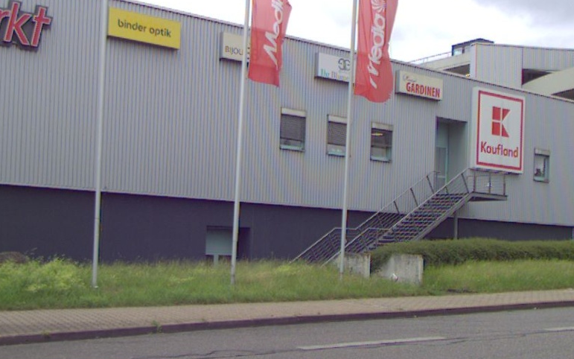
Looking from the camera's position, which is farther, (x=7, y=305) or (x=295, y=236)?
(x=295, y=236)

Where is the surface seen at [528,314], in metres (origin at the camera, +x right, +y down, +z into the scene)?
(4.82, 2.65, 15.31)

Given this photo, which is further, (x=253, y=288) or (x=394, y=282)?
(x=394, y=282)

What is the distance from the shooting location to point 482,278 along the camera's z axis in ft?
70.5

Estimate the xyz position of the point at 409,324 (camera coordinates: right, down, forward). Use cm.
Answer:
(210, 244, 1297)

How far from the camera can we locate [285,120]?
3586 centimetres

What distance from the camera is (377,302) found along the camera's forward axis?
52.4 ft

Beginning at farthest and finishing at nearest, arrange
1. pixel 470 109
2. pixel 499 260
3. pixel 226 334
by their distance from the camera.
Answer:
pixel 470 109 → pixel 499 260 → pixel 226 334

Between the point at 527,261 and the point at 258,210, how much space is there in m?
11.0

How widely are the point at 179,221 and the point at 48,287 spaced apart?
47.3 ft

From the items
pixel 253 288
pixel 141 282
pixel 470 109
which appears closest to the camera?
pixel 141 282

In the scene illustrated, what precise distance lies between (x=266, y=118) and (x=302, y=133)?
2.03 meters

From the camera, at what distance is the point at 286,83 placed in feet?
105

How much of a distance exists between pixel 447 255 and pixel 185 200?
1020 cm

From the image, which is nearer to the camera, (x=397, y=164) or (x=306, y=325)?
(x=306, y=325)

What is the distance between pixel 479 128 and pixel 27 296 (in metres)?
30.1

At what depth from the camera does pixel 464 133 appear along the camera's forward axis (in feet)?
128

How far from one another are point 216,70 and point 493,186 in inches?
711

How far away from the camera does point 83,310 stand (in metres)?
12.9

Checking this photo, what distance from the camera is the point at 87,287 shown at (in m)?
14.7

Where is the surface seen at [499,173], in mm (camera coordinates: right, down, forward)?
(10202, -203, 37049)

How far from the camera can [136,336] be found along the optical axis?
11044 mm

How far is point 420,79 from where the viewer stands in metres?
36.8
